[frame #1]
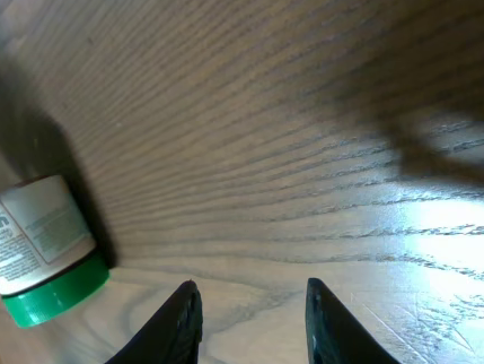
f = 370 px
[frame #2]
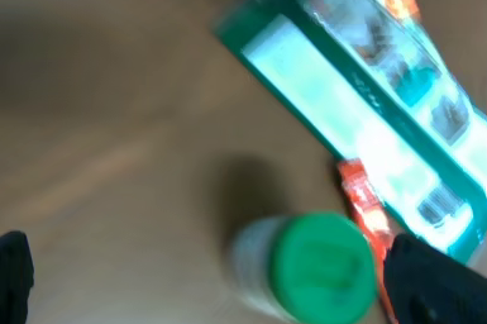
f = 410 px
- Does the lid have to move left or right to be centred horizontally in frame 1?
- right
